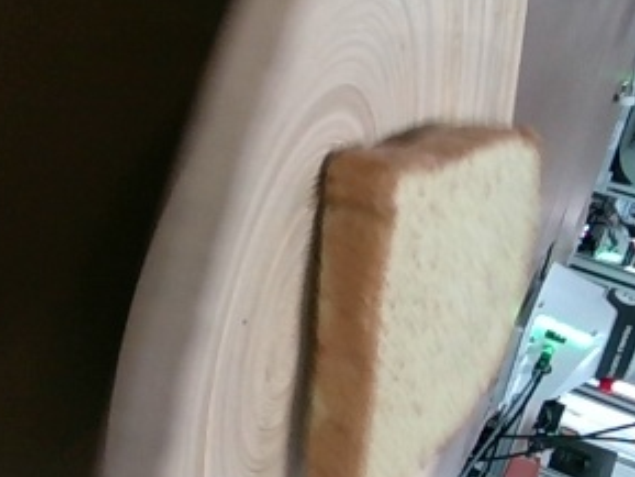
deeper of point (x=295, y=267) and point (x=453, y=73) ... point (x=453, y=73)
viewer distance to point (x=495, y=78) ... 324 mm
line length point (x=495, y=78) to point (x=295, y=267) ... 146 mm
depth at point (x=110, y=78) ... 151 mm
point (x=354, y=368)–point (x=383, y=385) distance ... 13 mm
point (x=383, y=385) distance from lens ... 239 mm
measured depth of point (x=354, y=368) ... 231 mm
